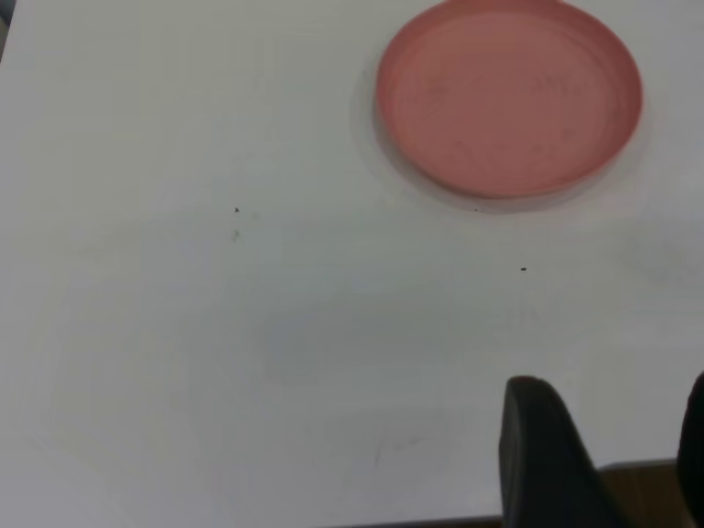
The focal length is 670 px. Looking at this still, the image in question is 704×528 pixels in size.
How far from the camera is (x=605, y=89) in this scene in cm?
52.6

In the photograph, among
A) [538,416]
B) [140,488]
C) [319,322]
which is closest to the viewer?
[538,416]

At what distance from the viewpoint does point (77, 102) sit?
1.806 feet

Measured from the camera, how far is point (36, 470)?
42.7 cm

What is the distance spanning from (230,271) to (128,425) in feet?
0.40

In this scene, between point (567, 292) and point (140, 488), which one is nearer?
point (140, 488)

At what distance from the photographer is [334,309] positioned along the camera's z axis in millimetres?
464

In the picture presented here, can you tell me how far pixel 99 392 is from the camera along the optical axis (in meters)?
0.45

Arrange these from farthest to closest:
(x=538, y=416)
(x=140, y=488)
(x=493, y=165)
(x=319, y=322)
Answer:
1. (x=493, y=165)
2. (x=319, y=322)
3. (x=140, y=488)
4. (x=538, y=416)

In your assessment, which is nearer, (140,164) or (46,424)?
(46,424)

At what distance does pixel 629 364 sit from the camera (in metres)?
0.44

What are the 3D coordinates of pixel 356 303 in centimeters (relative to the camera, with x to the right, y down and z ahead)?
(-0.2, 2.1, 46.5)

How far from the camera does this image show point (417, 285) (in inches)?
18.43

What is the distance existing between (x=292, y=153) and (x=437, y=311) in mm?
170

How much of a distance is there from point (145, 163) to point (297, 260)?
5.82 inches

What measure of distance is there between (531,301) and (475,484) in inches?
5.03

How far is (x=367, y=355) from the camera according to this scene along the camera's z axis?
1.470 feet

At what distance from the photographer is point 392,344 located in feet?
1.48

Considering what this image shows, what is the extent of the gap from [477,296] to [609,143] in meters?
0.16

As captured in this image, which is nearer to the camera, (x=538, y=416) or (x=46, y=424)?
(x=538, y=416)

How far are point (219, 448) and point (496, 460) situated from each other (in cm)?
17.3

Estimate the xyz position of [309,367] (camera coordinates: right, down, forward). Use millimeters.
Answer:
(-33, 64, 447)

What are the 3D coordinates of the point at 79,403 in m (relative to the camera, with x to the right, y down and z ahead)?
(-0.183, 0.086, 0.444)
